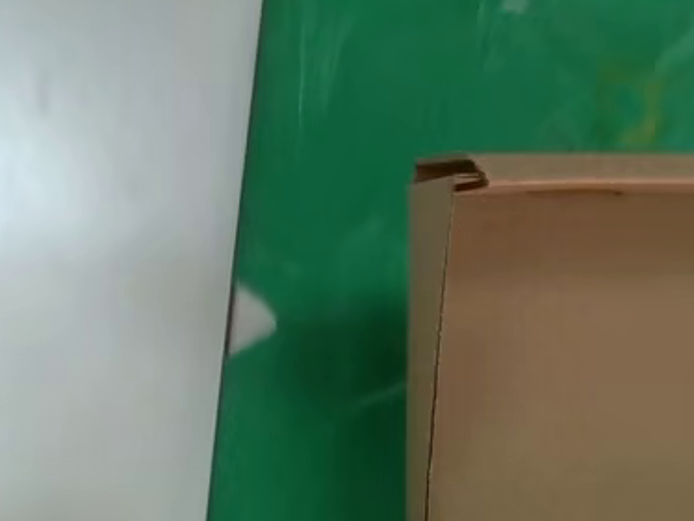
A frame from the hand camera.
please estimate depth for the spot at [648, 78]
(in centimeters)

roughly 38.5 centimeters

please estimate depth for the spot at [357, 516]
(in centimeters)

roughly 28.5 centimeters

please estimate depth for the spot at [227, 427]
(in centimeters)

roughly 26.9 centimeters

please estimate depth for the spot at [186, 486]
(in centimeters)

roughly 26.1 centimeters

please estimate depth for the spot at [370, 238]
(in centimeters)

roughly 30.3 centimeters

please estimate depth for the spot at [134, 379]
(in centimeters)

roughly 25.9 centimeters

